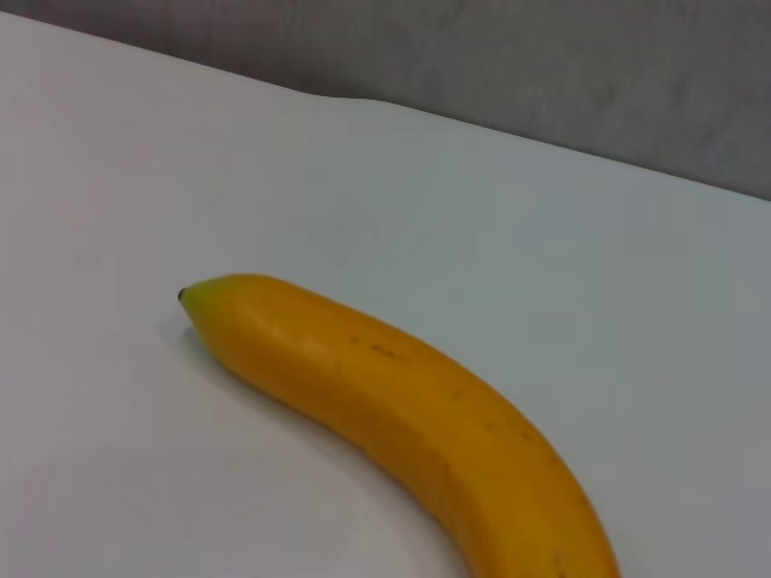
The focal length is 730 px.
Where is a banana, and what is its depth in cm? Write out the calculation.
Position in the image: (448, 436)
Edge pixels: (376, 462), (458, 364)
Apparent size = √((458 - 376)² + (462 - 364)²) = 128 px
Actual size ≈ 4.2 cm
Distance from the camera = focal length · actual size / apparent size = 730 · 4.2 / 128 = 24.0 cm
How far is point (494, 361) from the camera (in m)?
0.313
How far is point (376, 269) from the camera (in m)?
0.358
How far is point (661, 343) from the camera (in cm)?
34.8
